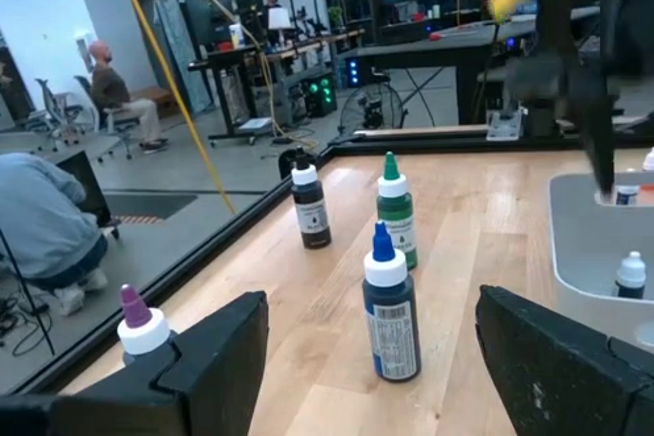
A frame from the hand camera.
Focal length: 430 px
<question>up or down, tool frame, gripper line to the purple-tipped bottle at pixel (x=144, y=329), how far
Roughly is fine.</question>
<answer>down: 9 centimetres</answer>
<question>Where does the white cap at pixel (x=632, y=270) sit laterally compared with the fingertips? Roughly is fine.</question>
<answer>right: 21 centimetres</answer>
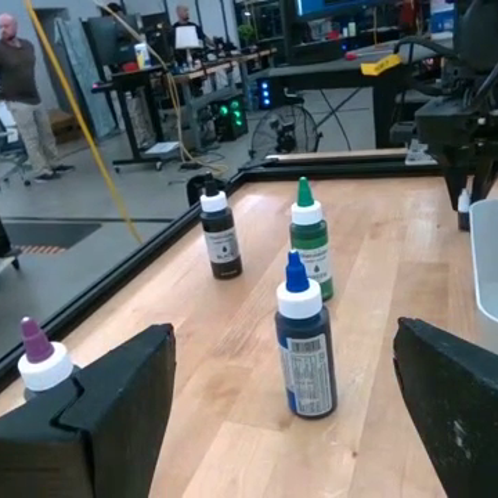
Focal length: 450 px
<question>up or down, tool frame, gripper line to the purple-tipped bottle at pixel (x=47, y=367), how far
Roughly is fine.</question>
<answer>down: 9 centimetres</answer>
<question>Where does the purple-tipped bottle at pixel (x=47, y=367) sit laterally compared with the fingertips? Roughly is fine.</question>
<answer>left: 12 centimetres</answer>
